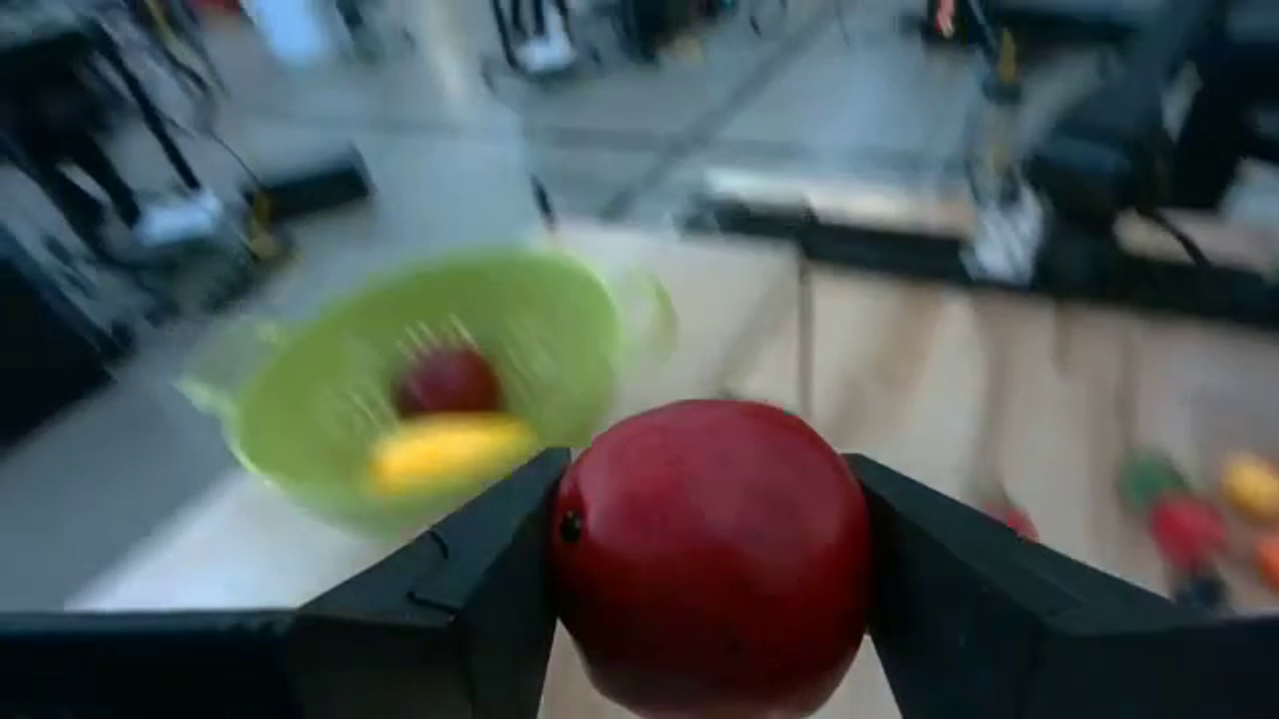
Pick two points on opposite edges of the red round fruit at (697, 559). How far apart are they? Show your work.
Actual size: about 4.1 cm
Edges: (552, 559), (870, 559)
Apparent size = 870 - 552 = 318 px
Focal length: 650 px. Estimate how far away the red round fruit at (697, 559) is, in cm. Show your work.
Depth = focal length * actual size / apparent size = 650 * 4.1 / 318 = 8.4 cm
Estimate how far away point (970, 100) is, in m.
3.139
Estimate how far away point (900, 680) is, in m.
0.084
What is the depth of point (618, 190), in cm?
287.7
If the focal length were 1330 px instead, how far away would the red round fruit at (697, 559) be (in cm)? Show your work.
Depth = focal length * actual size / apparent size = 1330 * 4.1 / 318 = 17.1 cm
